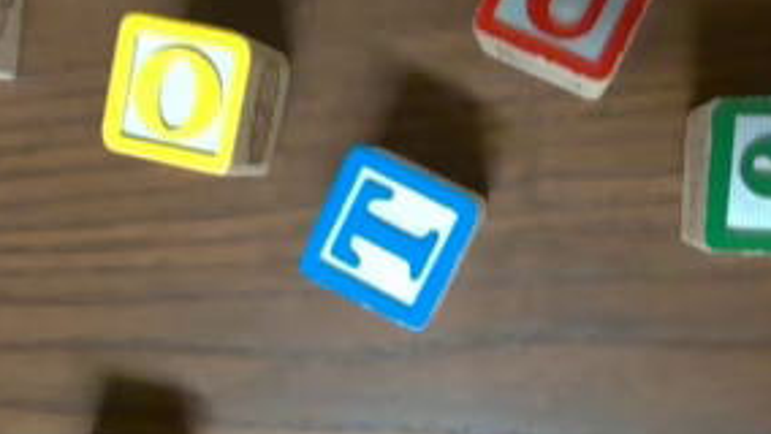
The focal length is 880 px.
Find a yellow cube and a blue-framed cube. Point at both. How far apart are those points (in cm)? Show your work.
Yellow cube: pixel (199, 80), depth ≈ 18.7 cm
Blue-framed cube: pixel (397, 223), depth ≈ 18.4 cm
Gap across the image ≈ 5.2 cm
Depth gap = 18.7 - 18.4 = 0.3 cm
Total distance = √(gap across the image² + depth gap²) = √(5.2² + 0.3²) = 5.2 cm
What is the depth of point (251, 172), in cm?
20.6
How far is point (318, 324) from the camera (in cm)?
22.1
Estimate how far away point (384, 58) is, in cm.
21.0
